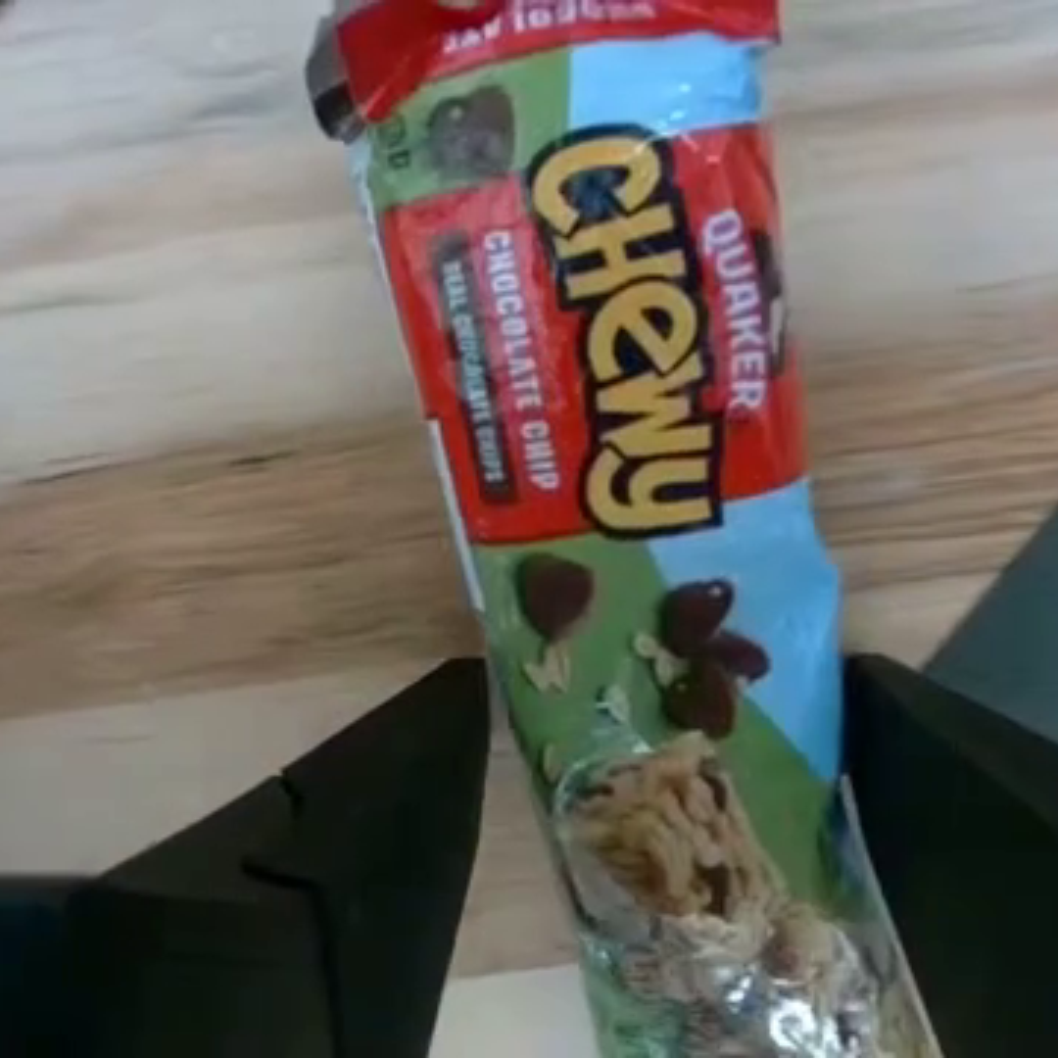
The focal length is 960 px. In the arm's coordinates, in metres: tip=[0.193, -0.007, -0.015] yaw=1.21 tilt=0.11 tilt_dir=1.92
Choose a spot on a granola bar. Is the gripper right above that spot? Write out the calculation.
Granola bar: at (650, 559)
Going straight down, the gripper lands at: (674, 704)
Offset right in the image ~ -0.005 m
Offset up in the image ~ 0.023 m
Image right, in the arm's axes = (cos(yaw), sin(yaw)) = (cos(1.21), sin(1.21)) = (0.353, 0.936)
Image up, in the arm's axes = (-sin(yaw), cos(yaw)) = (-0.936, 0.353)
Move = offset right * image right + offset up * image up = -0.005 * (0.353, 0.936) + 0.023 * (-0.936, 0.353) = (-0.023, 0.003) m
Goal = tip + move = (0.193, -0.007) + (-0.023, 0.003) = (0.170, -0.004) m
Distance to move = sqrt((-0.023)**2 + 0.003**2) = 0.023 m
Lined up (within 0.02 m)? 0.023 >= 0.02, so no
